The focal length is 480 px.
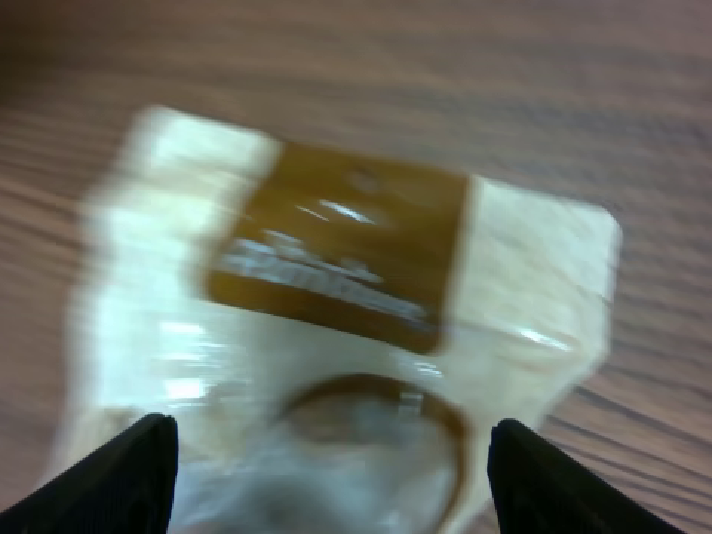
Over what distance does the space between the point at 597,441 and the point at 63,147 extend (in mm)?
206

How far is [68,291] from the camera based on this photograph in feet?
0.536

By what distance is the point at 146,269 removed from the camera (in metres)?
0.163

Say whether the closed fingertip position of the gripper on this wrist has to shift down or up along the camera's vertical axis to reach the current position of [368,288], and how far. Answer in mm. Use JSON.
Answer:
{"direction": "up", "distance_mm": 27}

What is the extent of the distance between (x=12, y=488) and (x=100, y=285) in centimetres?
7.3

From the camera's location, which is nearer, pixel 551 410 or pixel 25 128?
pixel 551 410

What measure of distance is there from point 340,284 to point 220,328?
4.3cm

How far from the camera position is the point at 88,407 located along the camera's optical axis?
0.516 feet

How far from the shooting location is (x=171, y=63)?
0.174 meters

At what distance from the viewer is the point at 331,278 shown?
0.160 m

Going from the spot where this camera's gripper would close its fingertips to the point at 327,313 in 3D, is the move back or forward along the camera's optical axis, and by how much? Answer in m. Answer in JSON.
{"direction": "forward", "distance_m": 0.063}

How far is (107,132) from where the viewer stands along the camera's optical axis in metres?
0.171

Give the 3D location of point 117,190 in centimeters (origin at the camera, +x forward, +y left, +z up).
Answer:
(16.8, 8.5, 2.7)

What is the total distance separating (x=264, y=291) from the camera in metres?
0.160

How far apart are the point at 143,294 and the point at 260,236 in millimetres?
45

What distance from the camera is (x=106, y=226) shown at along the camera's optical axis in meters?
0.166

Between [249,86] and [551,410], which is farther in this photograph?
[249,86]

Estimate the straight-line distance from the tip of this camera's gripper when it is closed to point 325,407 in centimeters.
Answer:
6.1

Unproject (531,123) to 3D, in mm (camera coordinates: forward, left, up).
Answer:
(164, -59, 48)

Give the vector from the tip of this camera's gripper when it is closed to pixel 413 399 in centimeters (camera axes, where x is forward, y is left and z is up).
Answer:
(5.8, -2.2, -0.7)

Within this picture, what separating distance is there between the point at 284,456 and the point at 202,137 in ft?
0.369

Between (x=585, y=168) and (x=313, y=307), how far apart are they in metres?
0.101

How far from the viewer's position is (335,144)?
16.6 centimetres

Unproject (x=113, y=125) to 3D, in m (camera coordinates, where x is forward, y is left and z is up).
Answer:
(0.172, 0.089, 0.052)
